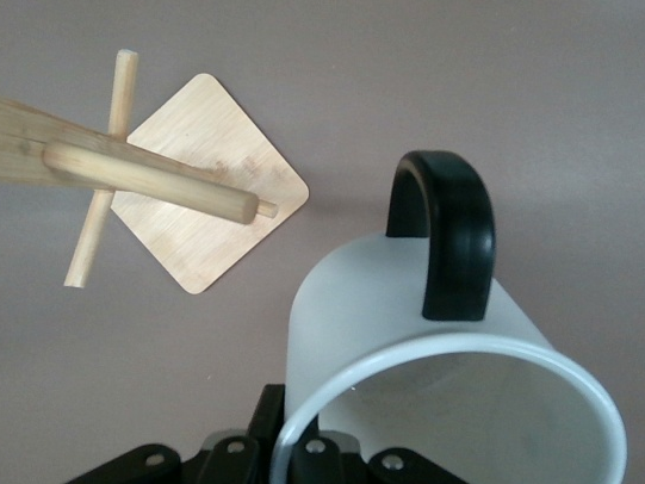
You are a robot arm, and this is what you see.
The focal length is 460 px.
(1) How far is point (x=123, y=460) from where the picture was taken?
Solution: Approx. 4.3 inches
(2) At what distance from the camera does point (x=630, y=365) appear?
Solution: Approx. 19.5 inches
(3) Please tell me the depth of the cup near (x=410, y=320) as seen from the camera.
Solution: Approx. 4.7 inches
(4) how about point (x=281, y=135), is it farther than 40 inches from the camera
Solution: No
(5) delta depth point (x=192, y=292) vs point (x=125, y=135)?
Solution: Approx. 8.6 inches
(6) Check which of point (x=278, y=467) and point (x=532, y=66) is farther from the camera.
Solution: Point (x=532, y=66)
